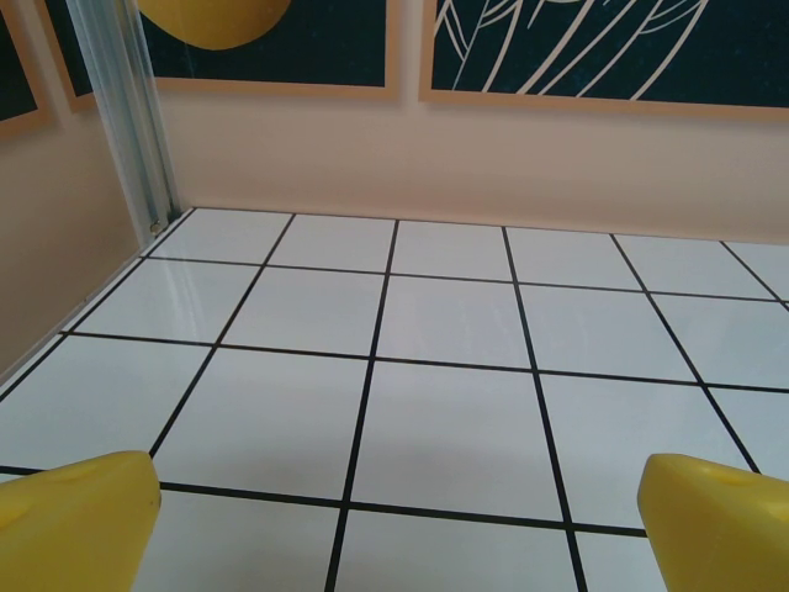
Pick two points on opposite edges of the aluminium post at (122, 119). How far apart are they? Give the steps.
Real span ≈ 5.1 cm
Endpoints: (103, 125), (158, 109)
Span in the image = √((158 - 103)² + (125 - 109)²) = 57 px
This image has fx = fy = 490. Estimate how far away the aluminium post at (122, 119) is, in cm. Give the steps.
Distance = focal length × real span / span in the image = 490 × 5.1 / 57 = 43.8 cm
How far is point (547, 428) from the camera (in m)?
0.26
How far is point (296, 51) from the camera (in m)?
0.43
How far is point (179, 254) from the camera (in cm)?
40.2
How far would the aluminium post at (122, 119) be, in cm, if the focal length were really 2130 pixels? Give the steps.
Distance = focal length × real span / span in the image = 2130 × 5.1 / 57 = 190.6 cm
